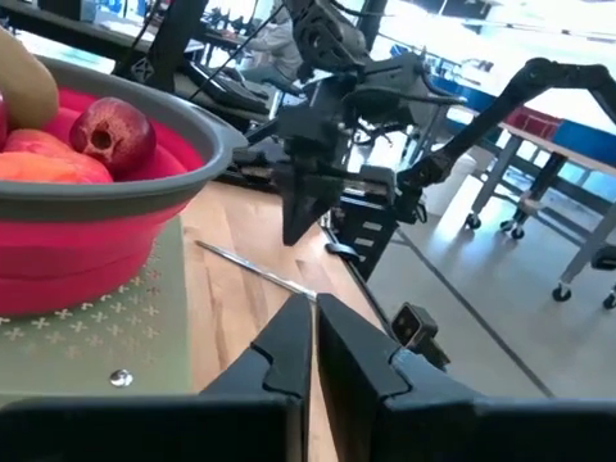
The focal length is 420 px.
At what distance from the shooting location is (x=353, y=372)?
7.1 centimetres

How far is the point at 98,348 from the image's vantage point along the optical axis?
17.4cm

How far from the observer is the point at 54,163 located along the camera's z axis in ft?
0.492

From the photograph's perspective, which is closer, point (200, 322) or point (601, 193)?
point (200, 322)

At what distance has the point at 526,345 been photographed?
2648 mm

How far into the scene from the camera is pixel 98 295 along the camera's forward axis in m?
0.186

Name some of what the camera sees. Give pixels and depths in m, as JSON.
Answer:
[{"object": "bowl", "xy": [12, 244], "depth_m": 0.129}]

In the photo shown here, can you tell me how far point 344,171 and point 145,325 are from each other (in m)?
0.300

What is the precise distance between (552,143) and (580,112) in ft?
1.339

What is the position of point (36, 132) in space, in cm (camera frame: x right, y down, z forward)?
(-15.1, -5.5, 21.7)

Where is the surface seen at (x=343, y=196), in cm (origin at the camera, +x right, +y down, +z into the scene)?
(7.6, -7.6, 94.2)

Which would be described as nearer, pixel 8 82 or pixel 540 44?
pixel 8 82

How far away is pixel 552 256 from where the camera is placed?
4.556 m

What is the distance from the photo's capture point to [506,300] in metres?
3.139

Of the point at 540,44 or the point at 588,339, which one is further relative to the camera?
the point at 540,44

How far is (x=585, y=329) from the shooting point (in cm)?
320.4

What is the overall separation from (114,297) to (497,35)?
5.634m

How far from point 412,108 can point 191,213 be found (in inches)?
14.88
